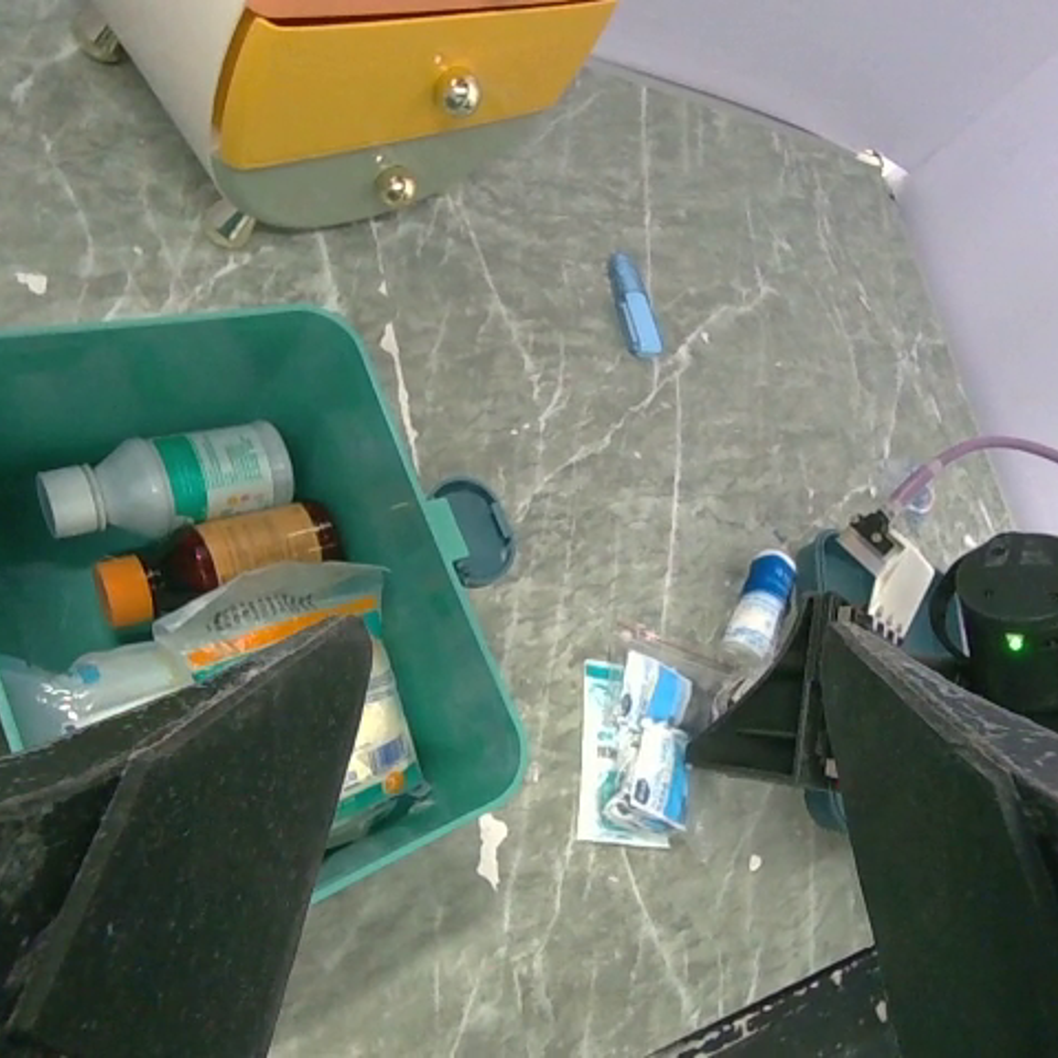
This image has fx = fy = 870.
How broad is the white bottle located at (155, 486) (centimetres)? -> Something like 4.0 centimeters.
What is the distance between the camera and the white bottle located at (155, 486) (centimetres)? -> Approximately 37.1 centimeters.
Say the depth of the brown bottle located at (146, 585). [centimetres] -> The brown bottle located at (146, 585) sits about 36.1 centimeters away.
